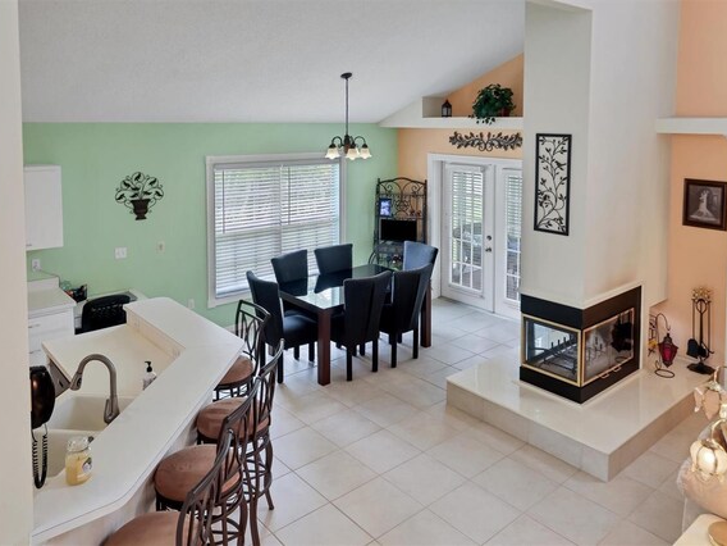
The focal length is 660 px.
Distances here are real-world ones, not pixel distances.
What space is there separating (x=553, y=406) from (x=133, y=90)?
4267mm

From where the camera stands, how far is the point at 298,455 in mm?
4700

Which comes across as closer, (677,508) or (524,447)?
(677,508)

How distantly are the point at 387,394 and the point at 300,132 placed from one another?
345 cm

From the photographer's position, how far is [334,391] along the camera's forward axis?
19.1ft

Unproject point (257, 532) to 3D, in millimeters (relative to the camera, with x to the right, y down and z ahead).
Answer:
(-586, 1438, 3641)

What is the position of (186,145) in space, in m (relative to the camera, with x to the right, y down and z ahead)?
(-1.83, -1.32, 6.78)

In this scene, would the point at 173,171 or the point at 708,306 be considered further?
the point at 173,171

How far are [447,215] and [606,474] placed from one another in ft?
15.1

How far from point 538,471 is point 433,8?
141 inches

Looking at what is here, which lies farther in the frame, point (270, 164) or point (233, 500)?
point (270, 164)

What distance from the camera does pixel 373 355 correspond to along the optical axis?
6234 mm

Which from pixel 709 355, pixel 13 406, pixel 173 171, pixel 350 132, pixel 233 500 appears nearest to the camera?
pixel 13 406

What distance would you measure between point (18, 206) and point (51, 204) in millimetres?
4662

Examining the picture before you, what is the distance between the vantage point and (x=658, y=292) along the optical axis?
5.74 meters

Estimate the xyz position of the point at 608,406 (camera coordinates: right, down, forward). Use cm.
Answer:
(185, 101, 492)

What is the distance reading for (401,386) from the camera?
5895mm

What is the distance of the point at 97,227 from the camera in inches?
248

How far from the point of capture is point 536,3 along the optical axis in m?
4.47

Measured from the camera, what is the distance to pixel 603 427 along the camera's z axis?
4.62m

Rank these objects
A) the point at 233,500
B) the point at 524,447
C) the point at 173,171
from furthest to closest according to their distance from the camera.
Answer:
the point at 173,171
the point at 524,447
the point at 233,500

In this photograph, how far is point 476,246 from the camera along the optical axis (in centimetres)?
813

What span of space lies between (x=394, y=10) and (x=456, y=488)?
3.54 meters
